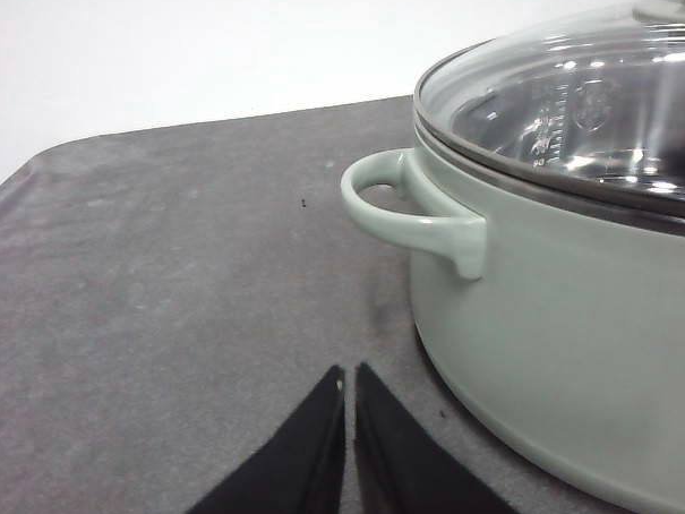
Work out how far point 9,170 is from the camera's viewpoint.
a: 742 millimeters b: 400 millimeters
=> a: 742 millimeters
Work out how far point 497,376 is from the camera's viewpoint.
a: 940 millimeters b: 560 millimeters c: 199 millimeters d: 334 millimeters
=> c: 199 millimeters
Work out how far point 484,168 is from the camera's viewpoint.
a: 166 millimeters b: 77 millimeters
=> a: 166 millimeters
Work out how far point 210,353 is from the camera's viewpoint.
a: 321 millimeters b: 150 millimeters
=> a: 321 millimeters
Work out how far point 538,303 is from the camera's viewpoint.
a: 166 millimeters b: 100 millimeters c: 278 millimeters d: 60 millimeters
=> a: 166 millimeters
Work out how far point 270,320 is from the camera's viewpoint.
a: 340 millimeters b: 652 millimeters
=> a: 340 millimeters
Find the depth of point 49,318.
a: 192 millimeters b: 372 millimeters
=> b: 372 millimeters
